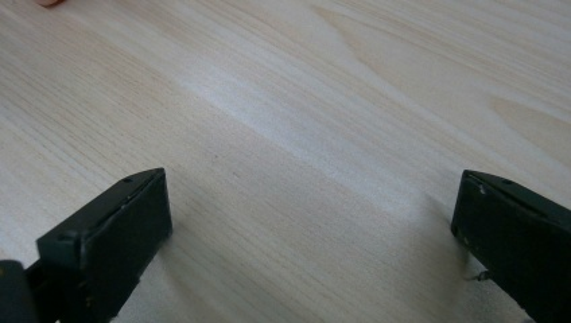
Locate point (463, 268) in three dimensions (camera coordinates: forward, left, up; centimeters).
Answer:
(9.5, -5.8, -3.5)

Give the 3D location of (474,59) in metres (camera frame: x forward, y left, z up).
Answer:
(0.129, -0.084, 0.045)

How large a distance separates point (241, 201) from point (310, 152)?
3.1 cm

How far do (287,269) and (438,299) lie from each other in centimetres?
4.8

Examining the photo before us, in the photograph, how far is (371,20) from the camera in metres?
0.138

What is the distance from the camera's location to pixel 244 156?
11.1 centimetres

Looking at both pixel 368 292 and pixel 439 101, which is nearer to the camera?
pixel 368 292

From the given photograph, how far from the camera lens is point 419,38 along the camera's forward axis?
13.3 cm

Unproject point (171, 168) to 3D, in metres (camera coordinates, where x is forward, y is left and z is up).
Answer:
(0.109, 0.042, -0.003)

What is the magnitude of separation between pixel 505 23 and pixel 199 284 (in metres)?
0.173

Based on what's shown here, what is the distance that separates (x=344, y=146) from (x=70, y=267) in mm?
89

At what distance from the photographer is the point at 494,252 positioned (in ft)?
0.234

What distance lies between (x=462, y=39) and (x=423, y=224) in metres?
0.090

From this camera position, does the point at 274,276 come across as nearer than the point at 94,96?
Yes

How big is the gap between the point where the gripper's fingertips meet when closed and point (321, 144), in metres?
0.014

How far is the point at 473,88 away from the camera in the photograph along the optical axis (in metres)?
0.123

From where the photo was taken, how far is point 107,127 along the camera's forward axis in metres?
0.116

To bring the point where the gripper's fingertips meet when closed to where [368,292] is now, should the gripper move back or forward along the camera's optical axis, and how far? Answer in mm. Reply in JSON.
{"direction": "back", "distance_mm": 20}

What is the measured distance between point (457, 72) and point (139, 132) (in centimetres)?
13.5

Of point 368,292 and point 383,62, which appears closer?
point 368,292

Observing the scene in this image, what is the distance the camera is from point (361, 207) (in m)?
0.103

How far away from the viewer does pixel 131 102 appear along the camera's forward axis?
120 mm

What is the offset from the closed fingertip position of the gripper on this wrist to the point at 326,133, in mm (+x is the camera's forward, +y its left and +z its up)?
(2, -7, 17)

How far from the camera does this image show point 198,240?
0.099m

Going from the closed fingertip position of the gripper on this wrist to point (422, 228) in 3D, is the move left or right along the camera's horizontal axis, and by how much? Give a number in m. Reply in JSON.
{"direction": "right", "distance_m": 0.038}
